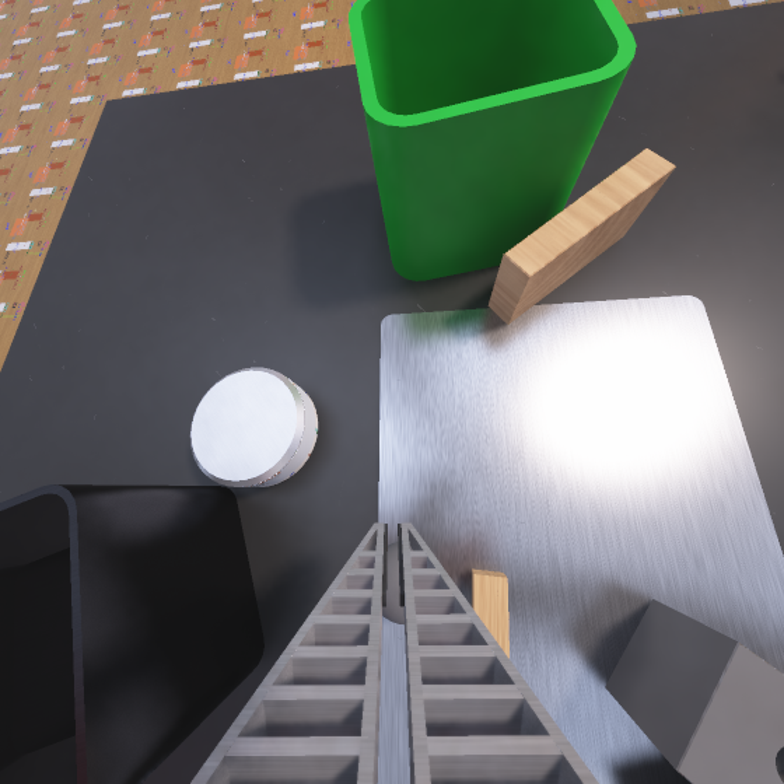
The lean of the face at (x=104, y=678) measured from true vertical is 0 degrees.
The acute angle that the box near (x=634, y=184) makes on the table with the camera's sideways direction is 37 degrees.
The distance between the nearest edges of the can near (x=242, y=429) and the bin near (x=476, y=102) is 13 centimeters.
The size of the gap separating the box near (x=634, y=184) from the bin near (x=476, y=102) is 1 centimeter.
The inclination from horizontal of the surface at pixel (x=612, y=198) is 0 degrees.
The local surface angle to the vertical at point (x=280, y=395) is 90 degrees.
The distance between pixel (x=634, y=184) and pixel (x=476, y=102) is 12 centimeters.
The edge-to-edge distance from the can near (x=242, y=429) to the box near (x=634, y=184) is 16 centimeters.
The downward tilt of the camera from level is 72 degrees.
